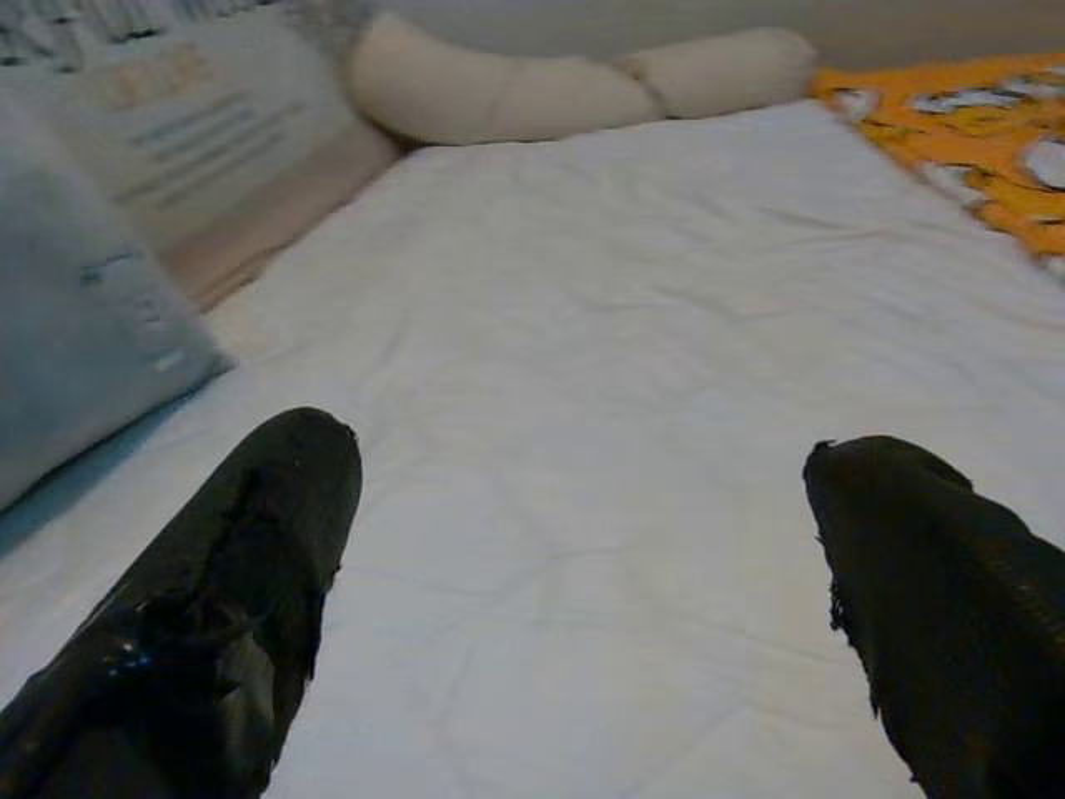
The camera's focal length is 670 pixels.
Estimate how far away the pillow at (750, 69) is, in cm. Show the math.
True size ~ 28.1 cm
Endpoints: (649, 88), (816, 57)
Size in the image = sqrt((816 - 649)**2 + (88 - 57)**2) = 170 px
Distance = focal length * true size / size in the image = 670 * 28.1 / 170 = 110.7 cm
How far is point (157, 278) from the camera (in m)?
0.51
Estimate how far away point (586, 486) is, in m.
0.39
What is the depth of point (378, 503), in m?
0.40
